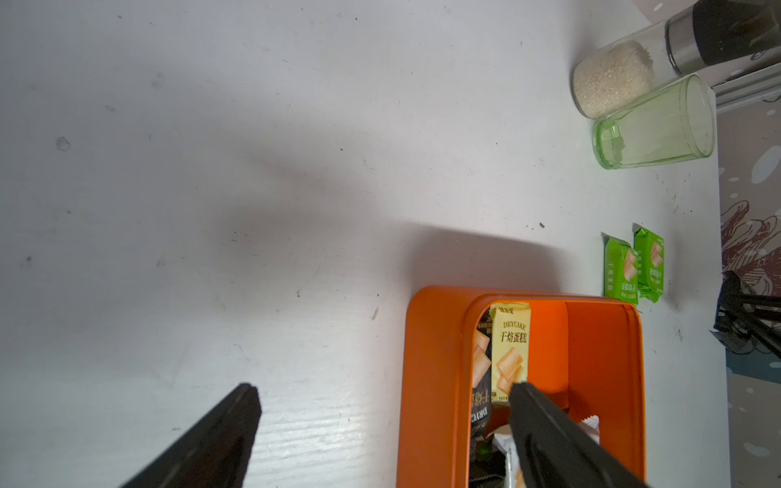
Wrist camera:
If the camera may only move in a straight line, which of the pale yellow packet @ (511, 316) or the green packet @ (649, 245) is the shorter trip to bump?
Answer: The pale yellow packet.
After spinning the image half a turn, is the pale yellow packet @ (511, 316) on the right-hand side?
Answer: No.
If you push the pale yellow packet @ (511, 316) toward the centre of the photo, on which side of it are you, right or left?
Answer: Right.
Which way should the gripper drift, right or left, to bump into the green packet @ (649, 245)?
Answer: Right.
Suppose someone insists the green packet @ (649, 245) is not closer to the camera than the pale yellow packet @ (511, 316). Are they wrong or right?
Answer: Right.
